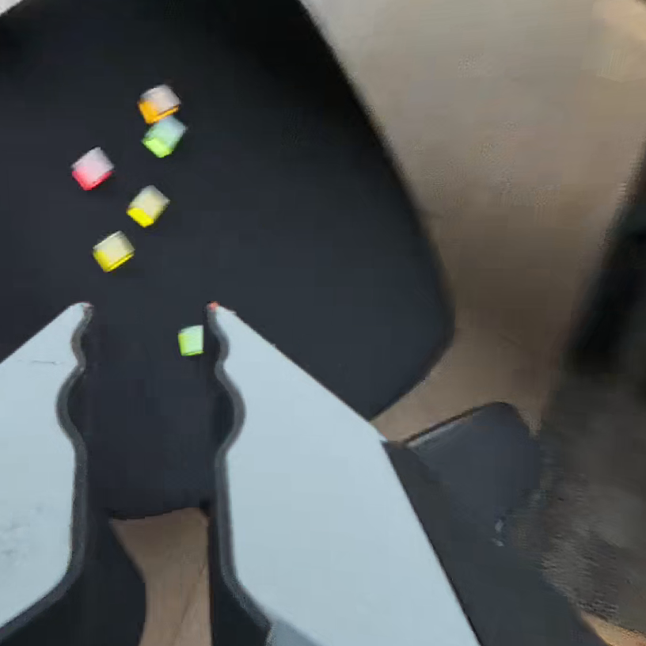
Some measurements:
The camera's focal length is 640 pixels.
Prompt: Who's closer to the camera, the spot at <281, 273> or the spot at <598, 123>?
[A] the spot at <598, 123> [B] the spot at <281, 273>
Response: B

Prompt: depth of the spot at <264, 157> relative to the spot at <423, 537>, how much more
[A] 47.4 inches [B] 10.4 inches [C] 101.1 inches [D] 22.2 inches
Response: D

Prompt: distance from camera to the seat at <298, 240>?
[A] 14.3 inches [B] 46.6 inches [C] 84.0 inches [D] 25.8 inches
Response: D

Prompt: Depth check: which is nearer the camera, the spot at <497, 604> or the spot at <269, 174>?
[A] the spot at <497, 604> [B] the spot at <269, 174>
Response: A

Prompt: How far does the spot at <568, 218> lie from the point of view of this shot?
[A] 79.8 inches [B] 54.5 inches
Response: B

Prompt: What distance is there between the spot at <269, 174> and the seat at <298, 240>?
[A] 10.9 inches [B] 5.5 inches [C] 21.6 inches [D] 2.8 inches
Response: D

